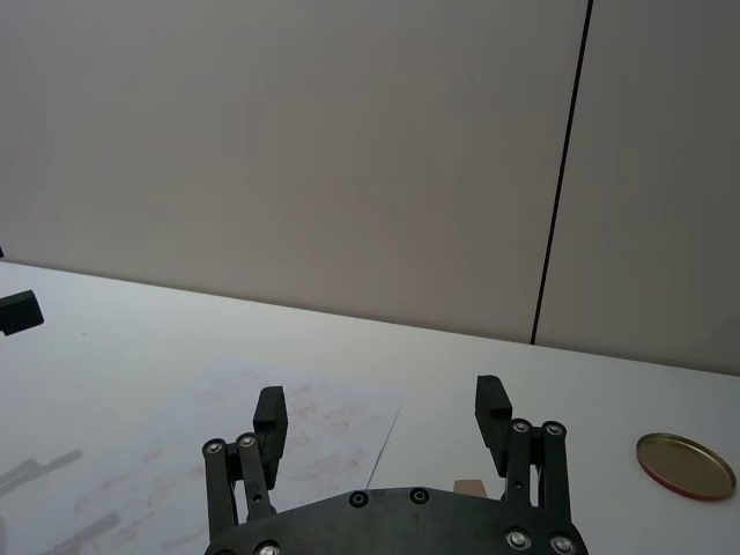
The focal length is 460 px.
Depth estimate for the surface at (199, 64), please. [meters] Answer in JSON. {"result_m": 0.522}
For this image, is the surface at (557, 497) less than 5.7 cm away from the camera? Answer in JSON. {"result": false}
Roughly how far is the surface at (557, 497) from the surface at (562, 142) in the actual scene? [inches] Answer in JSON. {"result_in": 15.8}
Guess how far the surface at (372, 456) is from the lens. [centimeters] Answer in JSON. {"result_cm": 37.0}
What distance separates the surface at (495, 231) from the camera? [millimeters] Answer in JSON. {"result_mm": 494}
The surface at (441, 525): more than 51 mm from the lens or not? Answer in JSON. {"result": true}
